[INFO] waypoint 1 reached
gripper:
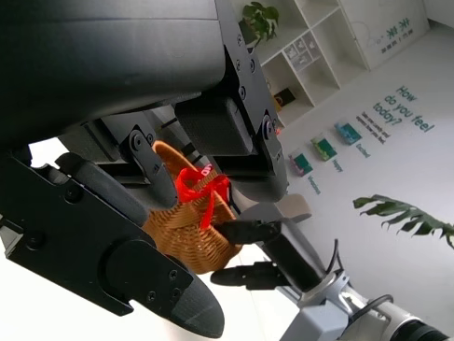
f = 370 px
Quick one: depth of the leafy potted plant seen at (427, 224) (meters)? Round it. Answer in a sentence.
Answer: The picture puts the leafy potted plant seen at (427, 224) at a depth of 1.7 m.
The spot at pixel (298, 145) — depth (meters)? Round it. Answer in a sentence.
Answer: The depth at the spot at pixel (298, 145) is 3.9 m.
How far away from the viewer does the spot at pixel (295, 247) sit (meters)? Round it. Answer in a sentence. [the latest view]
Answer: In camera coordinates, the spot at pixel (295, 247) has a depth of 0.4 m.
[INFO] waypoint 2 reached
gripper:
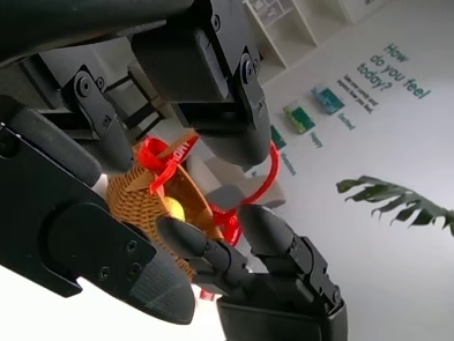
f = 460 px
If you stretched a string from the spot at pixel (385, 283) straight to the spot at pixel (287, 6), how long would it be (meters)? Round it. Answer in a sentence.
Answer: The spot at pixel (385, 283) and the spot at pixel (287, 6) sit about 2.3 m from each other.
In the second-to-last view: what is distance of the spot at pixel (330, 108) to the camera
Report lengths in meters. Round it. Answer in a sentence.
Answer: The depth at the spot at pixel (330, 108) is 3.9 m.
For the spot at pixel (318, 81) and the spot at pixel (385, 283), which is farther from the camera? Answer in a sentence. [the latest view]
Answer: Between the spot at pixel (318, 81) and the spot at pixel (385, 283), the object deeper in the scene is the spot at pixel (318, 81).
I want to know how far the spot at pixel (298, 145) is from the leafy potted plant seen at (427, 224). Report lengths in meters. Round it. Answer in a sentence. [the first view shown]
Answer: distance from the spot at pixel (298, 145) to the leafy potted plant seen at (427, 224) is roughly 2.3 m
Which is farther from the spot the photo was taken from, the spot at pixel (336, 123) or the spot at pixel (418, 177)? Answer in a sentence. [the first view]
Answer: As for the spot at pixel (336, 123) and the spot at pixel (418, 177), the farther away is the spot at pixel (336, 123).
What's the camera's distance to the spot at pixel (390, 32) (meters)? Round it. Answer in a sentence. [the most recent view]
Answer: Relative to the camera, the spot at pixel (390, 32) sits at a depth of 3.7 m.
